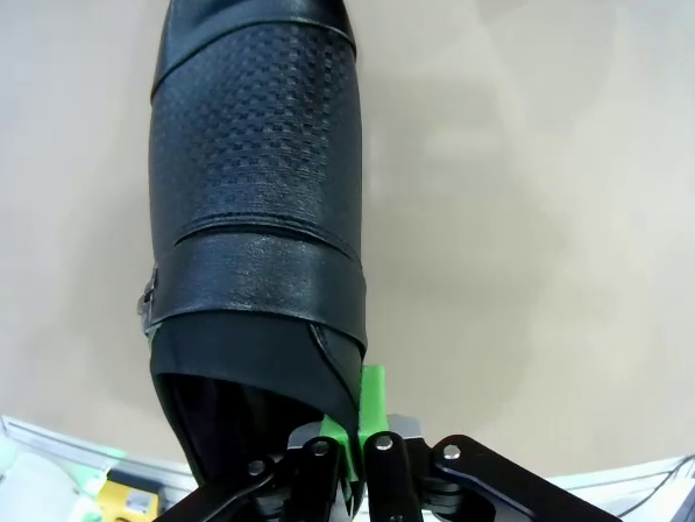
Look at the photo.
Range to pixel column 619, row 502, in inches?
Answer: 16.9 in.
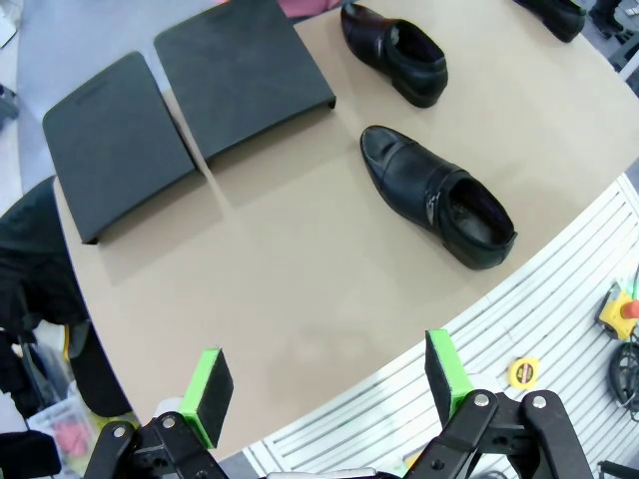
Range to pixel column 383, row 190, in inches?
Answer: 20.1 in.
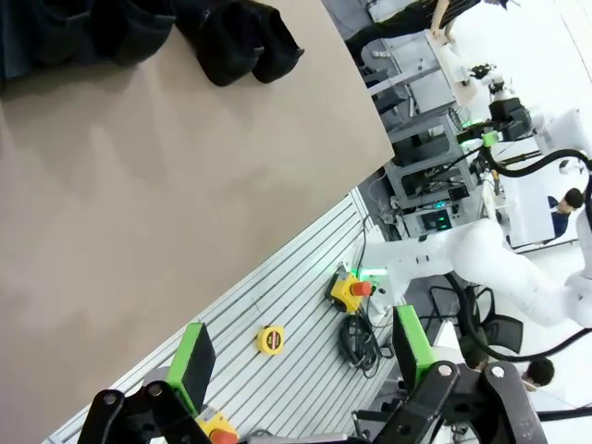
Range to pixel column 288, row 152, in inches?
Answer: 25.1 in.
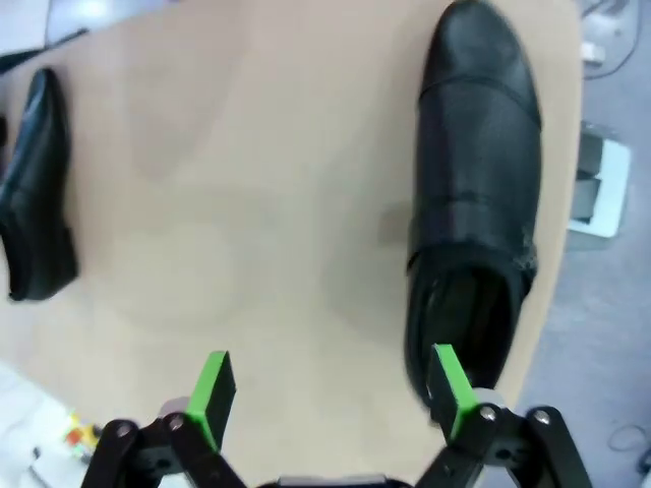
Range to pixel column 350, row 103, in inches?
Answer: 10.2 in.
